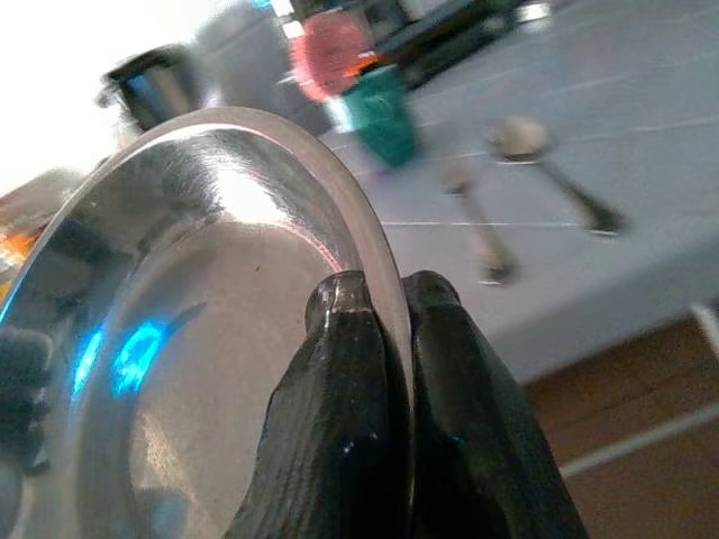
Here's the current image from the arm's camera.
**Question:** Which is farther out, the spot at pixel (521, 200) or the spot at pixel (320, 190)? Reply in plain English.
**Answer:** The spot at pixel (521, 200), by depth.

**Question:** At what distance from the camera does the spot at pixel (569, 203) appear? Reply in plain English.
**Answer:** About 28.4 centimeters from the camera.

**Question:** If I'm looking through this camera, how far away is the spot at pixel (436, 27)? Reply in plain English.
**Answer:** Roughly 84.2 centimeters.

**Question:** Work out how far the spot at pixel (357, 111) is from the camera's viewpoint. Reply in plain English.
**Answer:** Its depth is about 44.5 centimeters.

**Question:** What depth does the camera see the spot at pixel (443, 189) at? Reply in plain English.
**Answer:** It's roughly 39.4 centimeters from the lens.

